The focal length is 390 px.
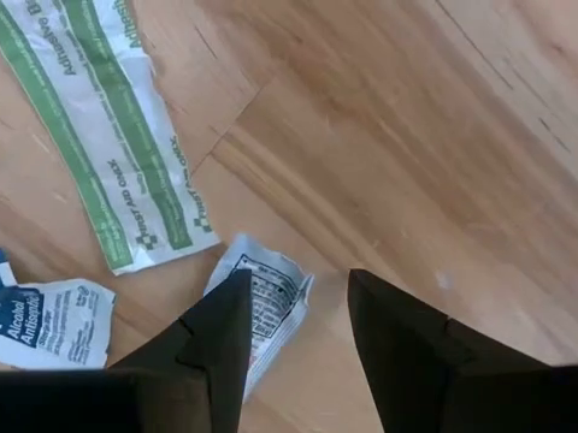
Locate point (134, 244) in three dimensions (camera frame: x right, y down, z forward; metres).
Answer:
(-0.045, 0.008, 0.111)

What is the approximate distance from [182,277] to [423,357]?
2.90 inches

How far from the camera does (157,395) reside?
3.9 centimetres

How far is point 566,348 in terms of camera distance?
121 millimetres

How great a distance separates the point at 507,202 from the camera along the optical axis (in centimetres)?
10.6

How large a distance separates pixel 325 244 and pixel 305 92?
0.138 feet

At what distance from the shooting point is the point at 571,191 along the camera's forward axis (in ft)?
0.344

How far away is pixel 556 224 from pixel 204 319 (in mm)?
97

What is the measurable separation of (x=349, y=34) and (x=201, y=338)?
76mm

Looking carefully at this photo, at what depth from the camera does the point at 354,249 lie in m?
0.111

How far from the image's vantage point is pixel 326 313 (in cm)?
11.9

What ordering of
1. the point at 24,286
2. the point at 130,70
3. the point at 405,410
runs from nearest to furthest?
the point at 405,410, the point at 130,70, the point at 24,286

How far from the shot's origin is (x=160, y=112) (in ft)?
0.323

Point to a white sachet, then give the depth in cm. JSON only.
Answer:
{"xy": [264, 300], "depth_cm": 11.6}

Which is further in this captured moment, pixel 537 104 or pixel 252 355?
pixel 252 355

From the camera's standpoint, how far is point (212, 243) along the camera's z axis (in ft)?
0.364

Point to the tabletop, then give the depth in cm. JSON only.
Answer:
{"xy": [454, 143], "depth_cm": 10.1}

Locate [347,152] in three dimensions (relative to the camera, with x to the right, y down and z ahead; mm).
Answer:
(15, -17, 102)

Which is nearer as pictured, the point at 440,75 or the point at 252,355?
the point at 440,75
